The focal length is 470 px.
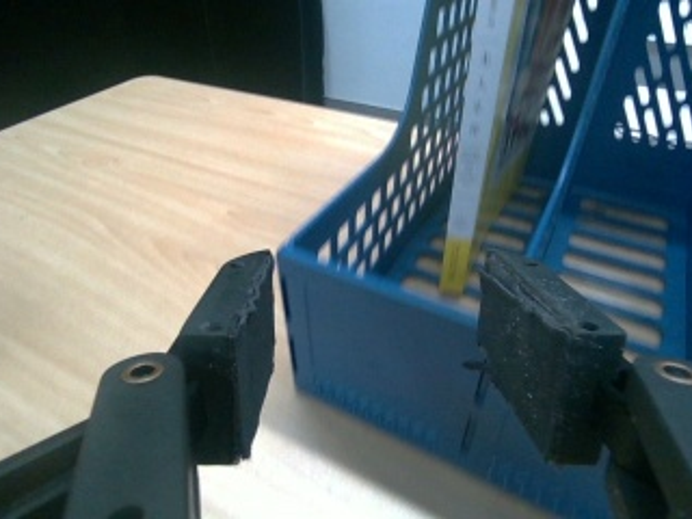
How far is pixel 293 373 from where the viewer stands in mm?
227

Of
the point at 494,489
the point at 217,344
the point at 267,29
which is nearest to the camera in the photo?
the point at 217,344

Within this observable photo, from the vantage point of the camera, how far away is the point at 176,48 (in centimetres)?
152.7

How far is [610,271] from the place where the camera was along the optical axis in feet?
0.962

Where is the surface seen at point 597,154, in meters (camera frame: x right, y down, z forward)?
(0.182, -0.076, 0.341)

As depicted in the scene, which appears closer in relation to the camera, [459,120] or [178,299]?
[178,299]

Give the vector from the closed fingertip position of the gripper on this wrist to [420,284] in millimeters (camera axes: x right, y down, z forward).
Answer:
(39, 9, 177)

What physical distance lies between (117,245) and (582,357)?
329 millimetres

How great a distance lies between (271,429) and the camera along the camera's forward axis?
219 millimetres

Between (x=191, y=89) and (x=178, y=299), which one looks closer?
(x=178, y=299)

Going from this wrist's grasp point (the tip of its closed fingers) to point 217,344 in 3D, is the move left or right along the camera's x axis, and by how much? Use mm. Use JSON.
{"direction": "left", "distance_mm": 26}

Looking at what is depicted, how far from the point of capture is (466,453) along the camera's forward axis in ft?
0.634

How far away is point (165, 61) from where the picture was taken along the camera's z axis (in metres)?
1.546

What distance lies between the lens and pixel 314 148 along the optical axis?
0.444 metres

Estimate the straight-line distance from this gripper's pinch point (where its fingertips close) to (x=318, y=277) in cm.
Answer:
6.4

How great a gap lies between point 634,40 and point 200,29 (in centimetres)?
143.4

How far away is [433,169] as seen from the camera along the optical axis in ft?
1.035

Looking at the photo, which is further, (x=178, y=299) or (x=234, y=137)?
(x=234, y=137)

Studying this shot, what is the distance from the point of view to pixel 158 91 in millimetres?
573

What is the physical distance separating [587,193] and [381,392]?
0.252m

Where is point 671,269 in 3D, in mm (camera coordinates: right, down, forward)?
(201, 6, 292)

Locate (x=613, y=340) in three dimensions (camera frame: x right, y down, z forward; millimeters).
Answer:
(39, 12, 68)

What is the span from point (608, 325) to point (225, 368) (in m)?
0.057

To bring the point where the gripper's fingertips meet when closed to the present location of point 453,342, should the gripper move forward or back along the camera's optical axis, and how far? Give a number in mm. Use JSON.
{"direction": "forward", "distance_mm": 47}

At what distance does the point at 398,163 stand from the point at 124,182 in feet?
0.866

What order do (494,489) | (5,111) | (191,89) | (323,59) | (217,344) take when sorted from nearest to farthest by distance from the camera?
1. (217,344)
2. (494,489)
3. (191,89)
4. (5,111)
5. (323,59)

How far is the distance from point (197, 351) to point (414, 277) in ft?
0.767
